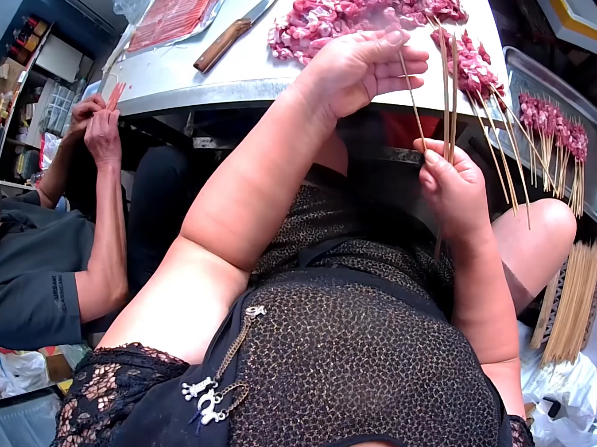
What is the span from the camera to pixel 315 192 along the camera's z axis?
0.436m

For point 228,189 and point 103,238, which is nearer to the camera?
point 228,189

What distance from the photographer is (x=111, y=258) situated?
0.382 metres

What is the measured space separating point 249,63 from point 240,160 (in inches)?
8.52

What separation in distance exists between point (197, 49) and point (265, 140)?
12.90 inches

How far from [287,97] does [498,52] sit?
0.329 m

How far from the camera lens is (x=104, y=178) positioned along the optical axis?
434mm

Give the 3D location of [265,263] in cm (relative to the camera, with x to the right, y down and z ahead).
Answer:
(-5.3, 6.3, 43.0)

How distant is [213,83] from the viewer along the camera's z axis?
38.3 centimetres

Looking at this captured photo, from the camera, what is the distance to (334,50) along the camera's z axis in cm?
22.0

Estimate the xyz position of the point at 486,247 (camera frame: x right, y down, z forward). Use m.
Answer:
(0.207, 0.029, 0.248)

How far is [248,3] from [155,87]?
240 mm

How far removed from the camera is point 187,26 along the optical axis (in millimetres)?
408

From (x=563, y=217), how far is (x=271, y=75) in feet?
1.571

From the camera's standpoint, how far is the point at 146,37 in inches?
17.42

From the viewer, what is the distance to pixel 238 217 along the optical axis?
0.847 ft

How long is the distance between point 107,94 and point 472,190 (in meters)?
0.736

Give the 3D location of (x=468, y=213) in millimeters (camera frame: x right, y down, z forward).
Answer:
(181, -9, 251)

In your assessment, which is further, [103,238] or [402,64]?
[103,238]

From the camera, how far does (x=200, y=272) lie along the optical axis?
0.231 m
